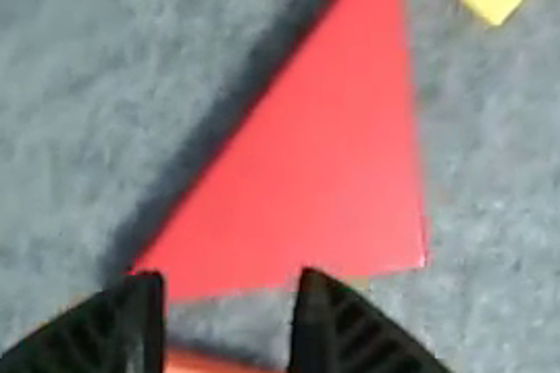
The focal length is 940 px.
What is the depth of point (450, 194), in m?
0.204
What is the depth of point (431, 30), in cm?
19.7
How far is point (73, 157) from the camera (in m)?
0.198
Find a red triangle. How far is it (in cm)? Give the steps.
Pixel: (315, 182)
Opposite edges: (258, 103), (424, 229)
Apparent size = sqrt((424 - 258)^2 + (229 - 103)^2) = 208 px
Physical size: about 4.3 cm
Distance = focal length * physical size / apparent size = 940 * 4.3 / 208 = 19.4 cm
